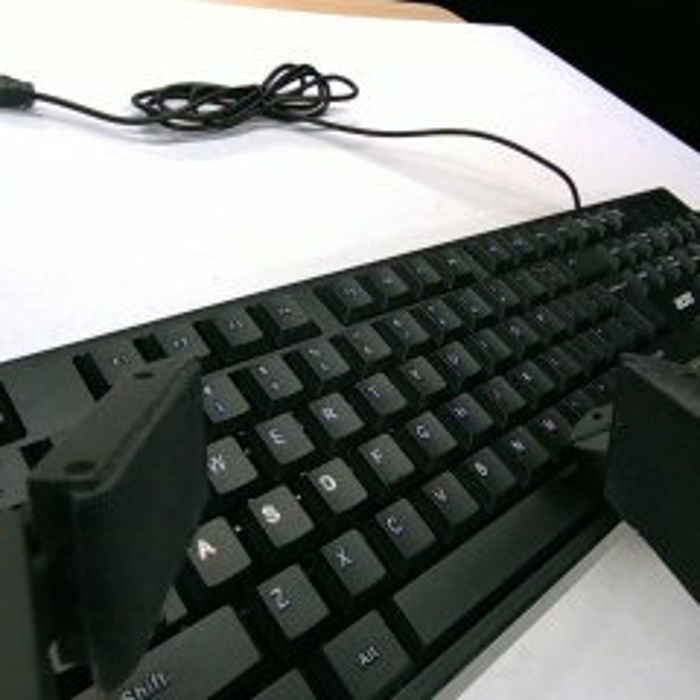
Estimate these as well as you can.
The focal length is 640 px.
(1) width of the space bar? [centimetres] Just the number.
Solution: 1.6
